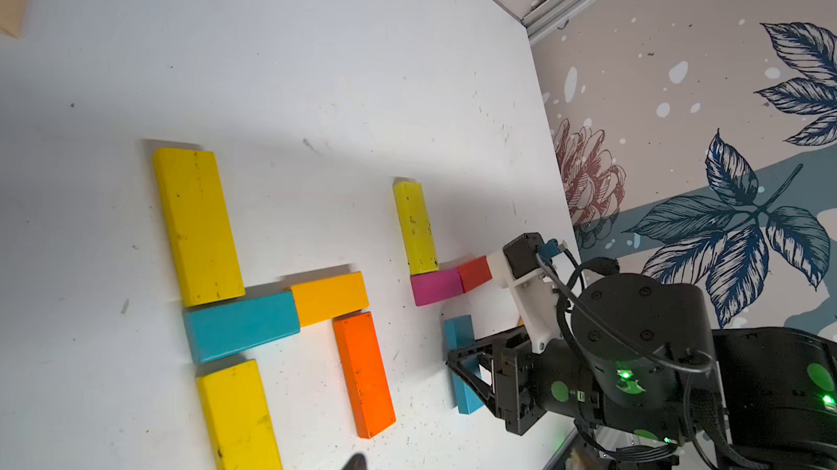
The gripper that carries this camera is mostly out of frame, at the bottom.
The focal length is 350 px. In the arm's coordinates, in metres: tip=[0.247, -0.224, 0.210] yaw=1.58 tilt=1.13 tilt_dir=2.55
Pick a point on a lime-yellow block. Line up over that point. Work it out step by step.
Lime-yellow block: at (236, 413)
Going straight down, the gripper lands at: (226, 437)
Error right in the picture: about 0.002 m
Error up in the picture: about 0.013 m
Picture right, in the arm's axes = (cos(yaw), sin(yaw)) = (cos(1.58), sin(1.58)) = (-0.009, 1.000)
Picture up, in the arm's axes = (-sin(yaw), cos(yaw)) = (-1.000, -0.009)
Move = error right * picture right + error up * picture up = 0.002 * (-0.009, 1.000) + 0.013 * (-1.000, -0.009) = (-0.013, 0.002) m
Goal = tip + move = (0.247, -0.224) + (-0.013, 0.002) = (0.234, -0.222) m
Length of the move = sqrt((-0.013)^2 + 0.002^2) = 0.013 m
Lined up to begin with (within 0.02 m)? 0.013 < 0.02, so yes
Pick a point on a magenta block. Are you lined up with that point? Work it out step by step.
Magenta block: at (438, 285)
Going straight down, the gripper lands at: (226, 437)
Error right in the picture: about 0.165 m
Error up in the picture: about 0.127 m
Picture right, in the arm's axes = (cos(yaw), sin(yaw)) = (cos(1.58), sin(1.58)) = (-0.009, 1.000)
Picture up, in the arm's axes = (-sin(yaw), cos(yaw)) = (-1.000, -0.009)
Move = error right * picture right + error up * picture up = 0.165 * (-0.009, 1.000) + 0.127 * (-1.000, -0.009) = (-0.128, 0.164) m
Goal = tip + move = (0.247, -0.224) + (-0.128, 0.164) = (0.119, -0.060) m
Length of the move = sqrt((-0.128)^2 + 0.164^2) = 0.208 m
Lined up (within 0.02 m)? 0.208 >= 0.02, so no
